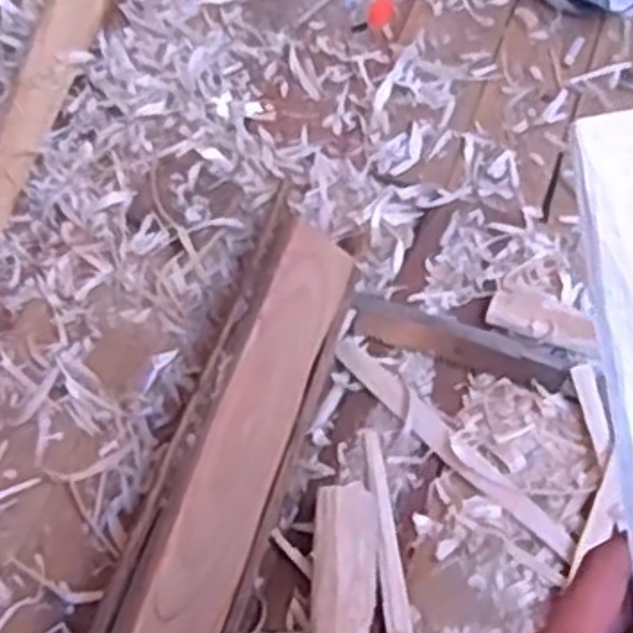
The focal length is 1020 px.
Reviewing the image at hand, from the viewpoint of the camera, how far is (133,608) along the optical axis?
625 millimetres

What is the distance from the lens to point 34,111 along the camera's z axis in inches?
34.68

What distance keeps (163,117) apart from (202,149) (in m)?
0.060

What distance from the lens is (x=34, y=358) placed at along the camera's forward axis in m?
0.791

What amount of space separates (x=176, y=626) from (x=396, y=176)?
17.50 inches

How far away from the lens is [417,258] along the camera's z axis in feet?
2.789

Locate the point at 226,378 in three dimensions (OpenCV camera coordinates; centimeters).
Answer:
(-6.3, 4.4, 71.7)

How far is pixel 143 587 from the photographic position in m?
0.631

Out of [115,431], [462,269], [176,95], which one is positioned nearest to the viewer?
[115,431]

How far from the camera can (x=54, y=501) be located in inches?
28.71

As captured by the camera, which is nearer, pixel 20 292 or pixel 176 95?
pixel 20 292

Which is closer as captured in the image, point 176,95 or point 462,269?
point 462,269

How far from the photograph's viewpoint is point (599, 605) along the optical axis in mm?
344

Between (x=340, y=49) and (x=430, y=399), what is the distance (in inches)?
15.13

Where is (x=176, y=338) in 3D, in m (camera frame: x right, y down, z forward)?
(-0.109, 0.018, 0.800)

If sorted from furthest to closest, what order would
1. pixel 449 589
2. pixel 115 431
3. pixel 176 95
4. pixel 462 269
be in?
1. pixel 176 95
2. pixel 462 269
3. pixel 115 431
4. pixel 449 589

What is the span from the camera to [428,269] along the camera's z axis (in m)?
0.841

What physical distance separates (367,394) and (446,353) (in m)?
0.070

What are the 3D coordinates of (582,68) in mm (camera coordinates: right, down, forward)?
(252, -234, 978)

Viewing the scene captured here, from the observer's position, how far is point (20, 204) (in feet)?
2.869

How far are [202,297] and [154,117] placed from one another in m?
0.197

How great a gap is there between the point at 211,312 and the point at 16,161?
0.663 ft

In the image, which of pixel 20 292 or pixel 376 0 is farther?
pixel 376 0
